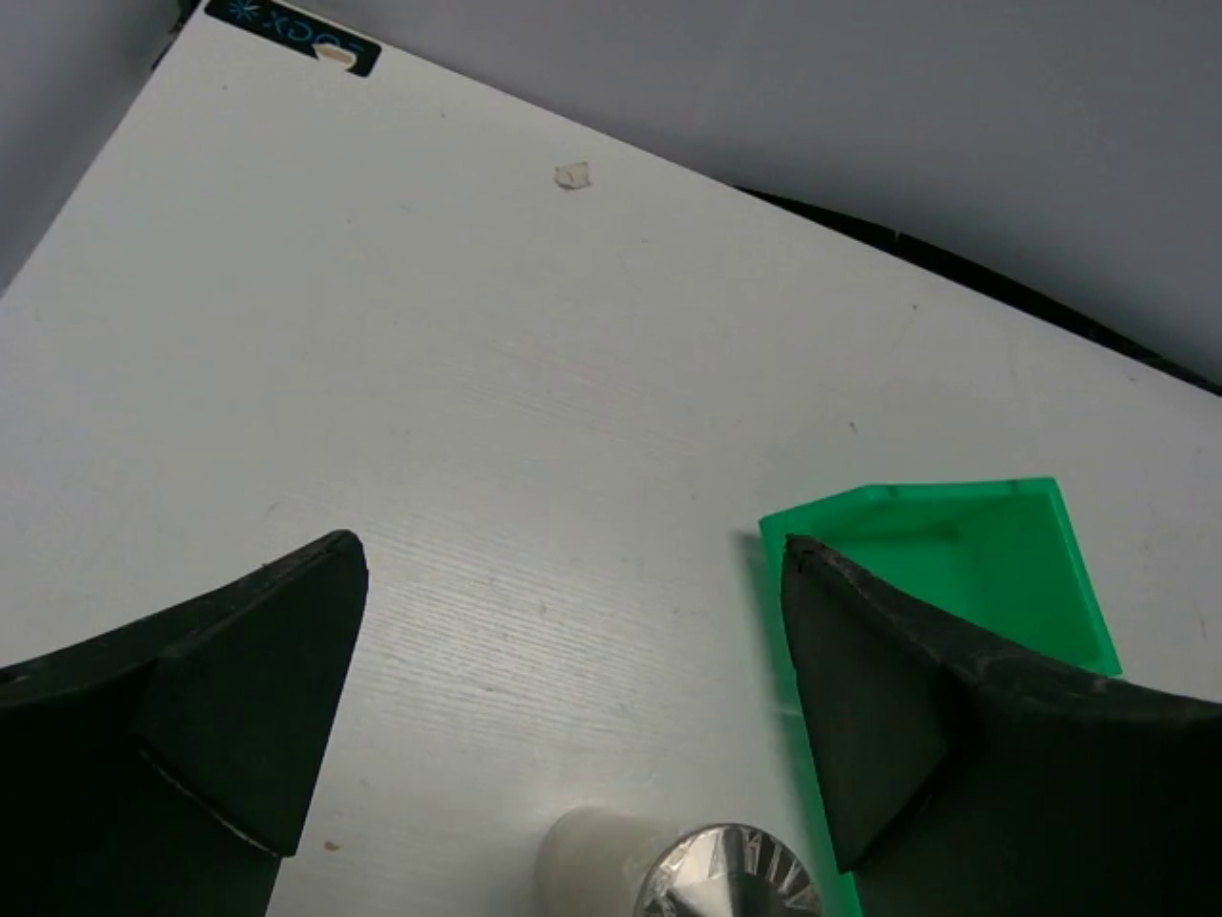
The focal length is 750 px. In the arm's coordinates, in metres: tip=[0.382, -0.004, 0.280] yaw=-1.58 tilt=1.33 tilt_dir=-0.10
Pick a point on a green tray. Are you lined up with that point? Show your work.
Green tray: pixel (986, 553)
Spot straight below the gripper: (419, 705)
Offset right in the image ≈ 0.357 m
Offset up in the image ≈ 0.107 m
Image right, in the arm's axes = (cos(yaw), sin(yaw)) = (cos(-1.58), sin(-1.58)) = (-0.009, -1.000)
Image up, in the arm's axes = (-sin(yaw), cos(yaw)) = (1.000, -0.009)
Move = offset right × image right + offset up × image up = 0.357 × (-0.009, -1.000) + 0.107 × (1.000, -0.009) = (0.104, -0.358) m
Target = tip + move = (0.382, -0.004) + (0.104, -0.358) = (0.486, -0.362) m
Length of the move = √(0.104² + (-0.358)²) = 0.373 m
Lined up (within 0.02 m)? 0.373 ≥ 0.02, so no
